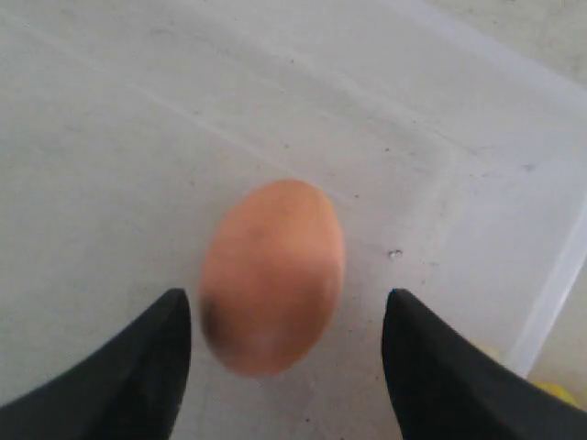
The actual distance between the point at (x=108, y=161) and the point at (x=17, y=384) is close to 0.084 m.
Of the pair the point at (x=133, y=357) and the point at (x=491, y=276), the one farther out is the point at (x=491, y=276).
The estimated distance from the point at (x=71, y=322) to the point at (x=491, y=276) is 0.150 m.
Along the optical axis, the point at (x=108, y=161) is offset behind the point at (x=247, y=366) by 0.031 m.
